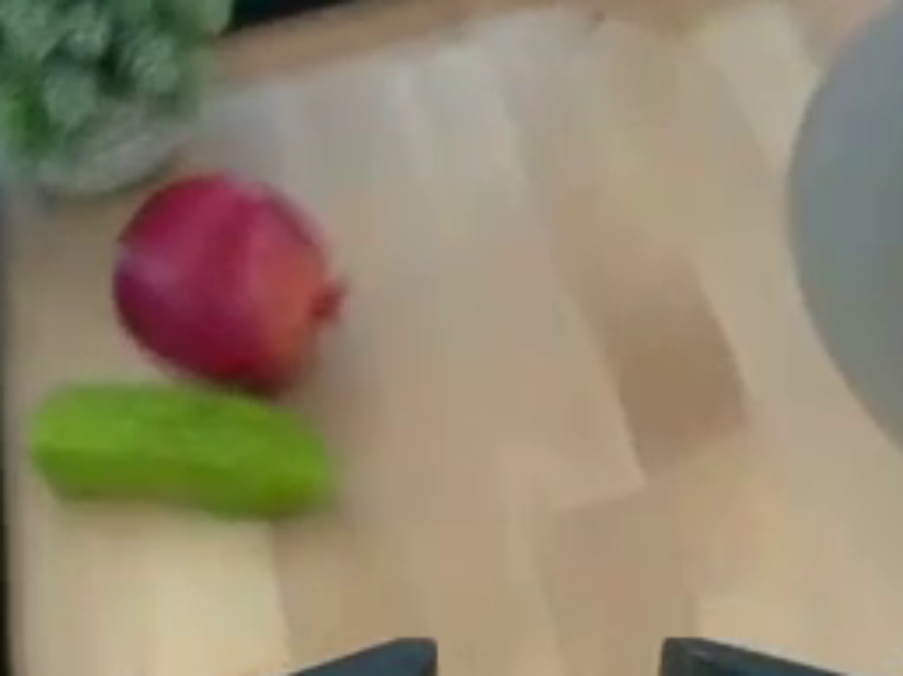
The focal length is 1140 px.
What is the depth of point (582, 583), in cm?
40.2
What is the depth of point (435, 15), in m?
0.580
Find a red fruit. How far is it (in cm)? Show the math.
Pixel: (222, 288)
Edge pixels: (128, 231), (319, 327)
Span in pixels = sqrt((319 - 128)^2 + (327 - 231)^2) = 214 px
Real span ≈ 8.0 cm
Depth = focal length * real span / span in pixels = 1140 * 8.0 / 214 = 42.6 cm
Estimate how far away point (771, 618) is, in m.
0.387
